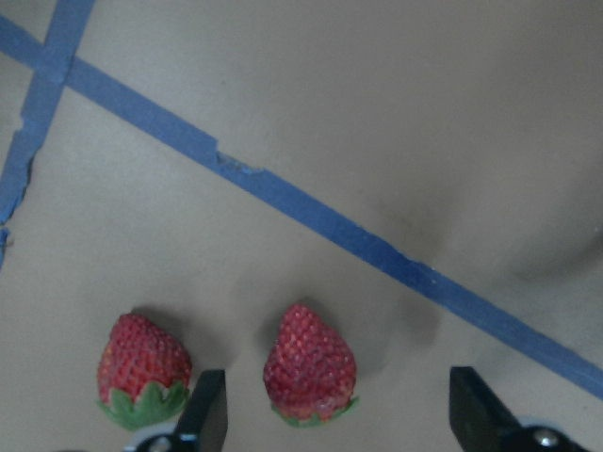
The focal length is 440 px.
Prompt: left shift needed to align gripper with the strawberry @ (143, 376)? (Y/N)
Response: Y.

